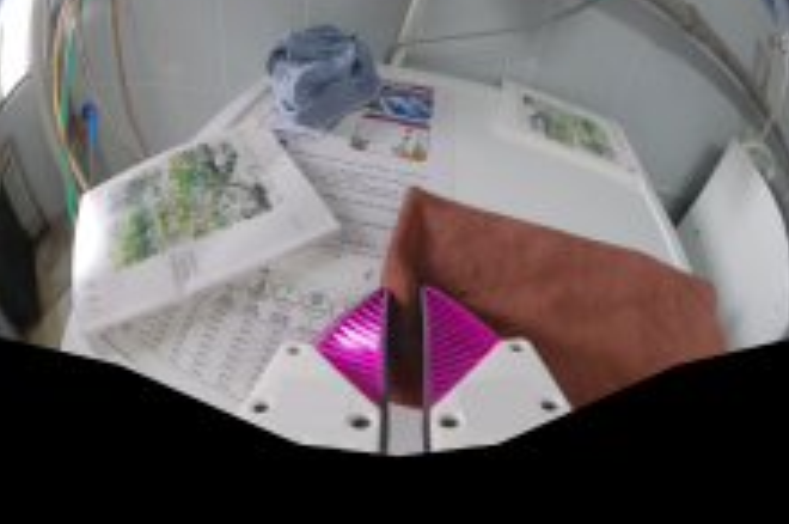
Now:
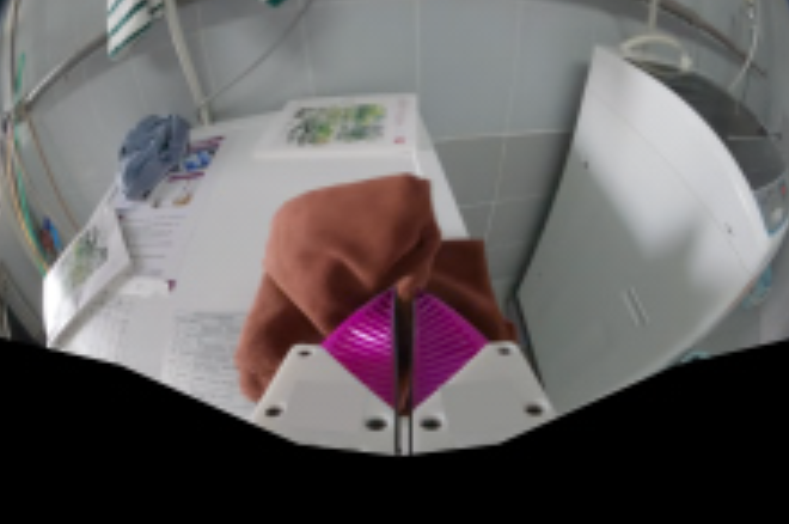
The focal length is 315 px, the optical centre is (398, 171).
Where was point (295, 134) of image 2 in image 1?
[537, 124]
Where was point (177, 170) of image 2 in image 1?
[377, 108]
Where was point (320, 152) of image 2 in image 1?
[570, 155]
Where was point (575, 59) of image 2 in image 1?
[711, 141]
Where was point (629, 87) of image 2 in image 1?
[749, 185]
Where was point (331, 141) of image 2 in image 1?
[577, 146]
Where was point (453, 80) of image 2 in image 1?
[637, 123]
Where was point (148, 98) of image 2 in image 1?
[318, 7]
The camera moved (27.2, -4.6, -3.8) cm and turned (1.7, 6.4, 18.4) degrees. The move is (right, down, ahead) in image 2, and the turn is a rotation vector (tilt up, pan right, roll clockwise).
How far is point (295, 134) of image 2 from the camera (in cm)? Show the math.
Match in image 1: (537, 124)
Lens distortion: too large to triangulate
Depth by eye ≈ 45.8 cm
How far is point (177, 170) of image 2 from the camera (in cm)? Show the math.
Match in image 1: (377, 108)
Lens distortion: too large to triangulate
Depth by eye ≈ 42.1 cm
